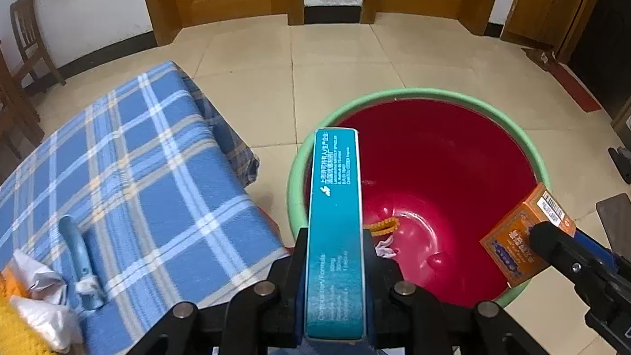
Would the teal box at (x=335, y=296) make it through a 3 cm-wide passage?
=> yes
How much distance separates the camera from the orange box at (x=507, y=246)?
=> 14.3 cm
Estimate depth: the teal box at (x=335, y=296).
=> 7.7 cm
